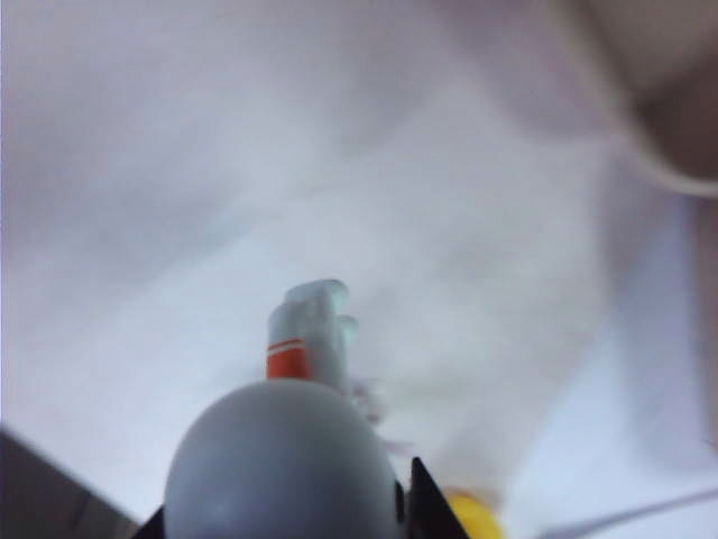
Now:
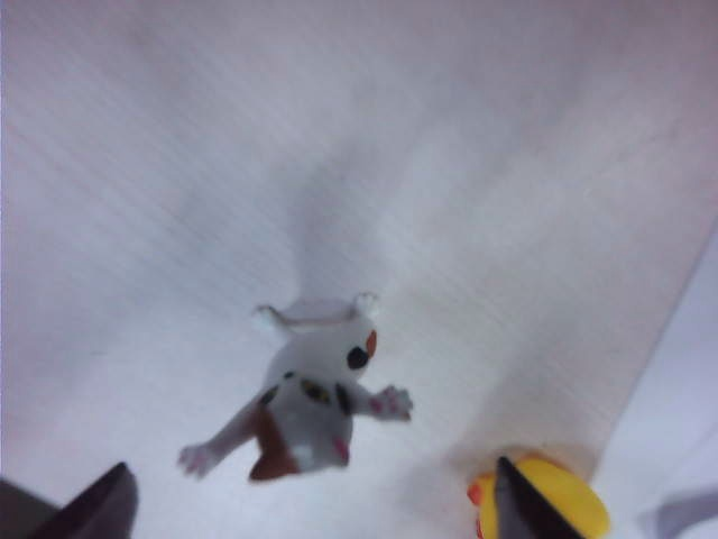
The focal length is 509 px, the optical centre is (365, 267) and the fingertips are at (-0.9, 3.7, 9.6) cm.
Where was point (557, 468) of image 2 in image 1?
[476, 503]
